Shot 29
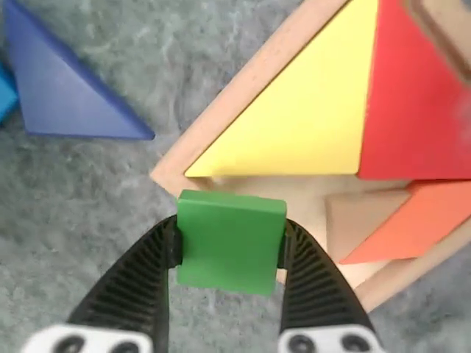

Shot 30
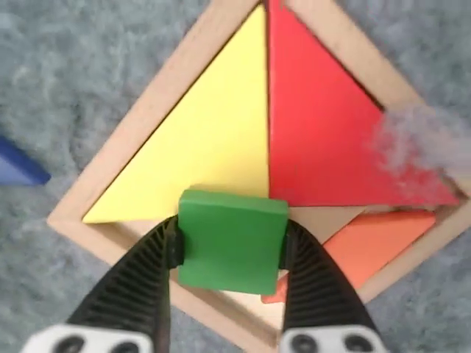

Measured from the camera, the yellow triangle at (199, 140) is eleven centimetres away.
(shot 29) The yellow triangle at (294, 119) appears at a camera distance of twelve centimetres.
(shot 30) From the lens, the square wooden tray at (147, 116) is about eleven centimetres away.
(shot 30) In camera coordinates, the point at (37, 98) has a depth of twelve centimetres.
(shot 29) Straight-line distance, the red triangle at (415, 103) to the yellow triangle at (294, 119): four centimetres.
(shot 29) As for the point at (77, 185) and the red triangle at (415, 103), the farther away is the point at (77, 185).
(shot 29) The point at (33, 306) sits seventeen centimetres from the camera.
